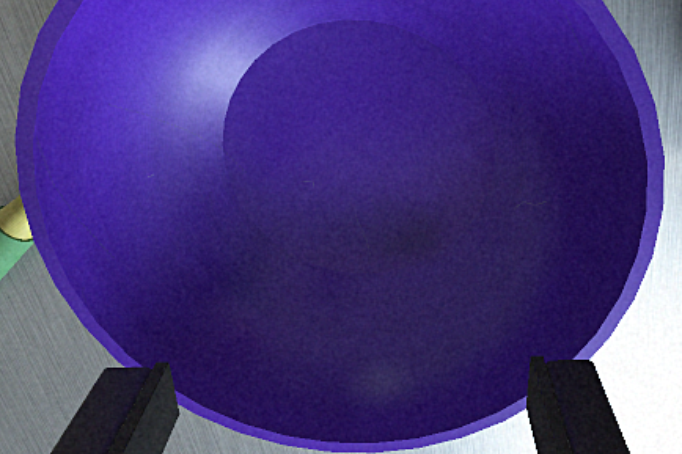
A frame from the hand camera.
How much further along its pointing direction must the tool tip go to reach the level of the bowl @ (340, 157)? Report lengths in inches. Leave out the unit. 2.0
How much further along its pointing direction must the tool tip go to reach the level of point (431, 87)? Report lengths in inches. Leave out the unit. 1.9
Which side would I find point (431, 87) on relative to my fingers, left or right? right
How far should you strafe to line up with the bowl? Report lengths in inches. left: 0.2
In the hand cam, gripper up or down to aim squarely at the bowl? up
